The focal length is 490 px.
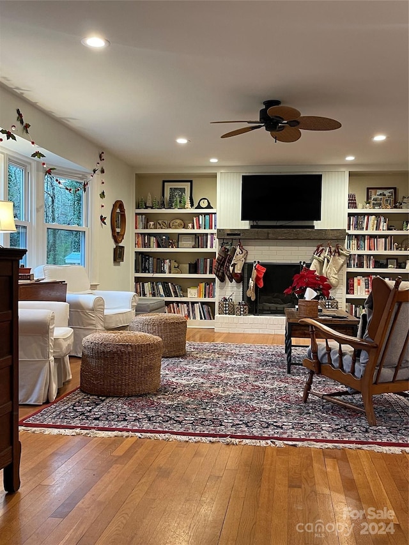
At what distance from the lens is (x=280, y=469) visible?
245 centimetres

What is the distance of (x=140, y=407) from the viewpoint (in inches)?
134

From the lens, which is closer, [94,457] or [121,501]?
[121,501]

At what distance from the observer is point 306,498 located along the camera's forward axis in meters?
2.13

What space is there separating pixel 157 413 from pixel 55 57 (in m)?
2.68

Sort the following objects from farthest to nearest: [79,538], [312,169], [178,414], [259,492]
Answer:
1. [312,169]
2. [178,414]
3. [259,492]
4. [79,538]

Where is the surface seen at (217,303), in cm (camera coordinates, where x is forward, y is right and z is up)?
(766, 20, -49)

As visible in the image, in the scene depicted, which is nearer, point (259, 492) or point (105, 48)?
point (259, 492)

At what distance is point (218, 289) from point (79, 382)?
3.82m

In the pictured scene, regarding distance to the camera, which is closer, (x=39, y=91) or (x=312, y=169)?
(x=39, y=91)

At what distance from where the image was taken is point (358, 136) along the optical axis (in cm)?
576

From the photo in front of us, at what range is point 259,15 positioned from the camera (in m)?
2.94

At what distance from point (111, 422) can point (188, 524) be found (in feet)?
4.21

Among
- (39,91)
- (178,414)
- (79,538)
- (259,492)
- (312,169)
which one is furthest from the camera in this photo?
(312,169)

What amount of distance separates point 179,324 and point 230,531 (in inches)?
133

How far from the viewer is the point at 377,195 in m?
7.75

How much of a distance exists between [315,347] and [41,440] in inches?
73.7

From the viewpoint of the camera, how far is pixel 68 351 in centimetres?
389

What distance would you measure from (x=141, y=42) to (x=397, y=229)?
560 cm

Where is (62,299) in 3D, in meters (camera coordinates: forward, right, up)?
(5.02, -1.44, -0.28)

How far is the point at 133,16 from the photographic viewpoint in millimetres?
3002

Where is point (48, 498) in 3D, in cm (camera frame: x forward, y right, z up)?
(210, -66, -96)

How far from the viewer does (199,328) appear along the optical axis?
779 centimetres
